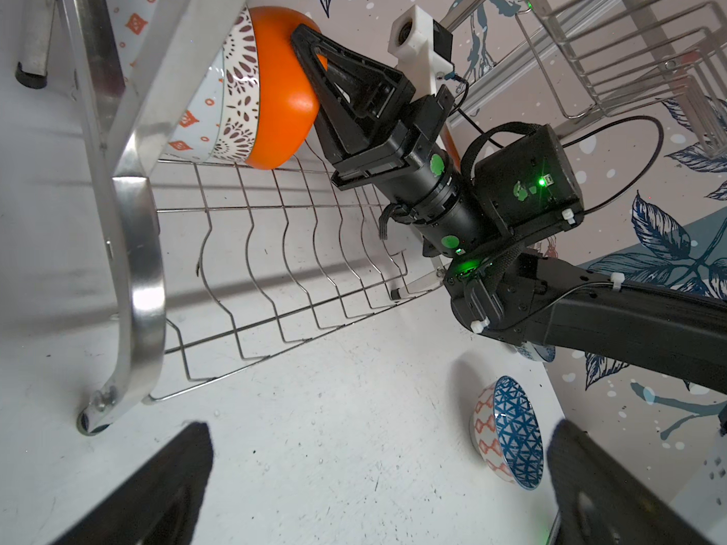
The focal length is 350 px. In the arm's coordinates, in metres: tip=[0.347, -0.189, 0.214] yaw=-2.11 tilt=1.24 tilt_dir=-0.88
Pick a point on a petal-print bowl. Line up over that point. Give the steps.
Petal-print bowl: pixel (235, 112)
Spot straight below the gripper: (147, 482)
Offset right in the image ~ -0.045 m, ignoring height (the point only appears right of the landing spot because of the viewpoint)
Offset up in the image ~ 0.175 m
Image right, in the arm's axes = (cos(yaw), sin(yaw)) = (cos(-2.11), sin(-2.11)) = (-0.513, -0.858)
Image up, in the arm's axes = (-sin(yaw), cos(yaw)) = (0.858, -0.513)
Move = offset right * image right + offset up * image up = -0.045 * (-0.513, -0.858) + 0.175 * (0.858, -0.513) = (0.173, -0.051) m
Target = tip + move = (0.347, -0.189) + (0.173, -0.051) = (0.520, -0.240) m
Length of the move = sqrt(0.173**2 + (-0.051)**2) = 0.180 m
Lined up to begin with (within 0.02 m)? 0.180 >= 0.02, so no
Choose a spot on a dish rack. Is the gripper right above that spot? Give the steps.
Dish rack: pixel (140, 267)
Spot straight below the gripper: (147, 482)
Offset right in the image ~ -0.061 m
Offset up in the image ~ 0.050 m
Image right, in the arm's axes = (cos(yaw), sin(yaw)) = (cos(-2.11), sin(-2.11)) = (-0.513, -0.858)
Image up, in the arm's axes = (-sin(yaw), cos(yaw)) = (0.858, -0.513)
Move = offset right * image right + offset up * image up = -0.061 * (-0.513, -0.858) + 0.050 * (0.858, -0.513) = (0.074, 0.027) m
Target = tip + move = (0.347, -0.189) + (0.074, 0.027) = (0.421, -0.162) m
Length of the move = sqrt(0.074**2 + 0.027**2) = 0.079 m
Lined up (within 0.02 m)? 0.079 >= 0.02, so no
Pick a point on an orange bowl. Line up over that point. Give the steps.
Orange bowl: pixel (276, 112)
Spot straight below the gripper: (147, 482)
Offset right in the image ~ -0.025 m, ignoring height (the point only appears right of the landing spot because of the viewpoint)
Offset up in the image ~ 0.182 m
Image right, in the arm's axes = (cos(yaw), sin(yaw)) = (cos(-2.11), sin(-2.11)) = (-0.513, -0.858)
Image up, in the arm's axes = (-sin(yaw), cos(yaw)) = (0.858, -0.513)
Move = offset right * image right + offset up * image up = -0.025 * (-0.513, -0.858) + 0.182 * (0.858, -0.513) = (0.169, -0.072) m
Target = tip + move = (0.347, -0.189) + (0.169, -0.072) = (0.516, -0.261) m
Length of the move = sqrt(0.169**2 + (-0.072)**2) = 0.184 m
Lined up to begin with (within 0.02 m)? 0.184 >= 0.02, so no
